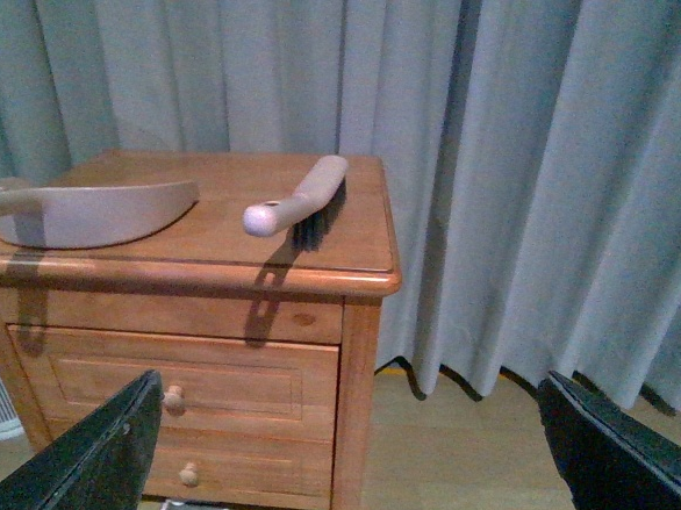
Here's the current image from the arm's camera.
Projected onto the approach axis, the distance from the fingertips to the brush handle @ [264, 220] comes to 20.3 centimetres.
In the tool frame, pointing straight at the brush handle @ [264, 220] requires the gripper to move down.
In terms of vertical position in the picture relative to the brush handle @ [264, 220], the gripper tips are further down.
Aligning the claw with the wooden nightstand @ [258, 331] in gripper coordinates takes 6.2 centimetres to the left and 21.7 centimetres down.
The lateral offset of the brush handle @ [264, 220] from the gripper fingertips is 3.7 centimetres to the left.
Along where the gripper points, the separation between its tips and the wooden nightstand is 32.0 centimetres.
